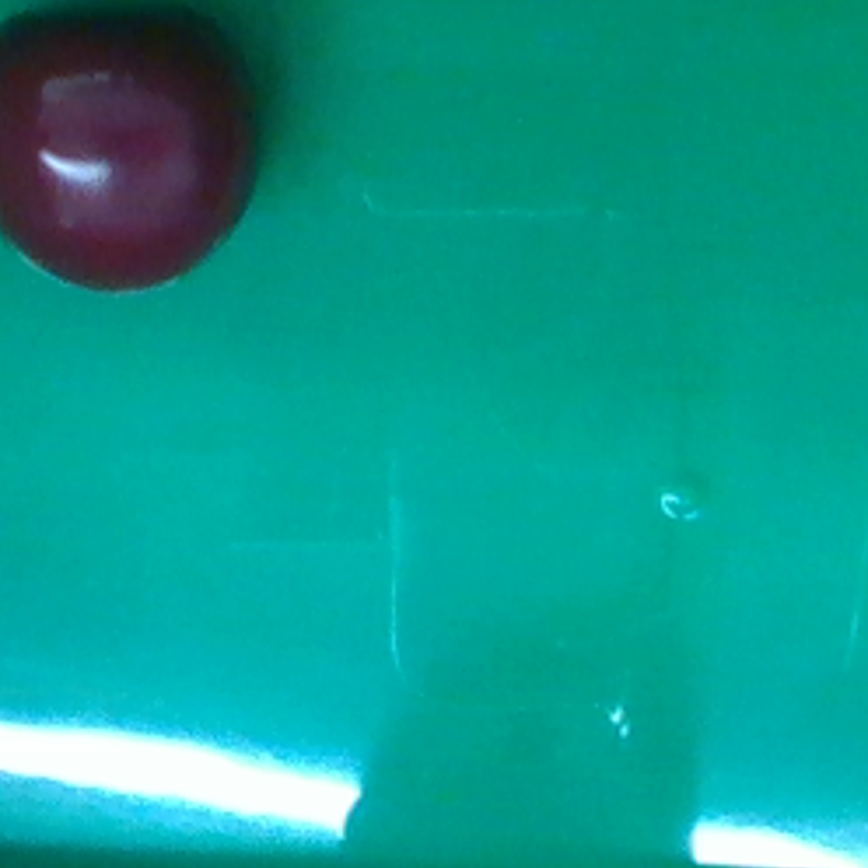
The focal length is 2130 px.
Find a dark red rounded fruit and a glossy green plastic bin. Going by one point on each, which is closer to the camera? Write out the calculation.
Dark red rounded fruit: at (103, 127), depth ≈ 36.8 cm
Glossy green plastic bin: at (757, 638), depth ≈ 43.0 cm
Depths: 36.8 < 43.0
Answer: dark red rounded fruit
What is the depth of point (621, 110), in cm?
40.9
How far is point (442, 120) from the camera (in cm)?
41.0
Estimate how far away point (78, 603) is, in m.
0.431
